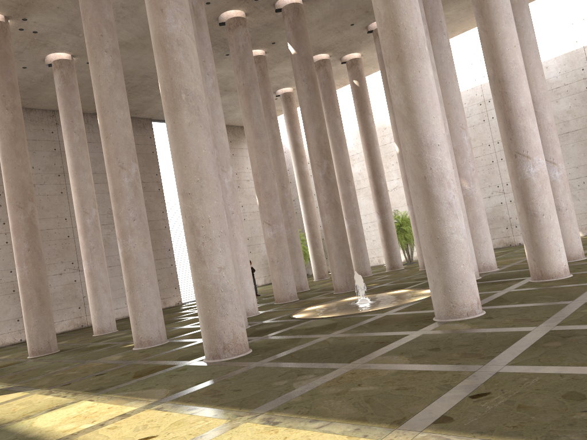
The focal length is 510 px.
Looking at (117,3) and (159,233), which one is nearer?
(117,3)

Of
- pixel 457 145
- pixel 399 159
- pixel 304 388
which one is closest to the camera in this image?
pixel 304 388

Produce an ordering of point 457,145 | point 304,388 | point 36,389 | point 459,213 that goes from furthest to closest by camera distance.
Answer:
point 457,145, point 36,389, point 459,213, point 304,388

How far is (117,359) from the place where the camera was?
11282 millimetres

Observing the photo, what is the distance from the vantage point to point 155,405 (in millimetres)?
6511

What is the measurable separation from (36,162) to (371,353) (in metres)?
21.3

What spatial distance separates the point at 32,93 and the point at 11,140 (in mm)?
7929

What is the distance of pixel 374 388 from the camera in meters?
5.47

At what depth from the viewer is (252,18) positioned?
18925mm

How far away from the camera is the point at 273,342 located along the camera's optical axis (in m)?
9.64

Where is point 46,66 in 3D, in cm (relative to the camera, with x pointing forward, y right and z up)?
(1979, -961, 597)

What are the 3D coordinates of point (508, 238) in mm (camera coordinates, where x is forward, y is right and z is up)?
(25090, 10595, -891)

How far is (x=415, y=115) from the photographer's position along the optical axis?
8.75 meters

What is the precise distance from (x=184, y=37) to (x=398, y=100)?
13.3ft

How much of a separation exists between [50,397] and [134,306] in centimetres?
416

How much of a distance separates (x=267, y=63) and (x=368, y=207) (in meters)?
11.7

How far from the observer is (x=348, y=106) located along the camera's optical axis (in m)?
30.9

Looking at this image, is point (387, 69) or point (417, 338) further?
point (387, 69)

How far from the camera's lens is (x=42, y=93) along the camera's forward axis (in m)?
22.2

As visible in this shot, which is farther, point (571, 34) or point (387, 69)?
point (571, 34)

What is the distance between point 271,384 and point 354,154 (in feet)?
83.4

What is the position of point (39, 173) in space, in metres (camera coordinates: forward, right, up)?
(23.47, -11.74, 2.13)

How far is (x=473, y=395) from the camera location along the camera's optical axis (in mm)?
4701
